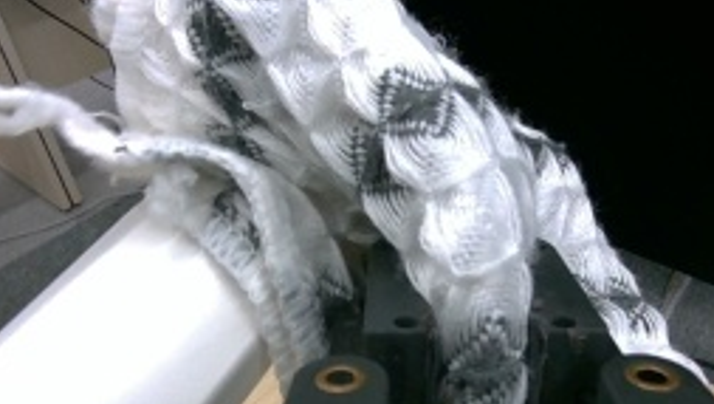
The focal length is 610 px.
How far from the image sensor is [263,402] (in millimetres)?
470

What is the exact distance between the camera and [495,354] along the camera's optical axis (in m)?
0.077

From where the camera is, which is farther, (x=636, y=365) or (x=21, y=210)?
(x=21, y=210)

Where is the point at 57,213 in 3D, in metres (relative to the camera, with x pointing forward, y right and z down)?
(1.793, -0.834, 0.035)

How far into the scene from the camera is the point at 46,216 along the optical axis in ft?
5.867

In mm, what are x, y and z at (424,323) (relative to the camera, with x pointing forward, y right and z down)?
(76, 9, 15)

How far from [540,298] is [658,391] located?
0.021 meters

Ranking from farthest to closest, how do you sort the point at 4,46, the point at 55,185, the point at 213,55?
1. the point at 55,185
2. the point at 4,46
3. the point at 213,55

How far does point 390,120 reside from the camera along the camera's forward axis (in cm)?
8.2

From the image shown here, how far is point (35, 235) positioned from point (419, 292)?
185.3 cm

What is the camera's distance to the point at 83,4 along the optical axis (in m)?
1.563

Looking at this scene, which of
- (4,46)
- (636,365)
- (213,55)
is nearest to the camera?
(636,365)

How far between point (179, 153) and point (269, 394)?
16.30 inches

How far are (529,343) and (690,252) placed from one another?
1.224 metres

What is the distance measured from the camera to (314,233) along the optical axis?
0.098 meters

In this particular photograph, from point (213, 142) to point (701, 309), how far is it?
1494 mm

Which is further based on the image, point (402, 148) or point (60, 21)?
point (60, 21)

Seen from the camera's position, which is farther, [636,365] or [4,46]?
[4,46]

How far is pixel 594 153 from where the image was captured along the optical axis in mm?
1134

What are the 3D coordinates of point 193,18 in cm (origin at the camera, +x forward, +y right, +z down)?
(8.9, -2.3, -2.5)

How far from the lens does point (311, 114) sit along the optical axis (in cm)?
8.5

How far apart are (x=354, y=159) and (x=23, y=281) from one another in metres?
1.718

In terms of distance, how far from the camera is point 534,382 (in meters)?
0.077
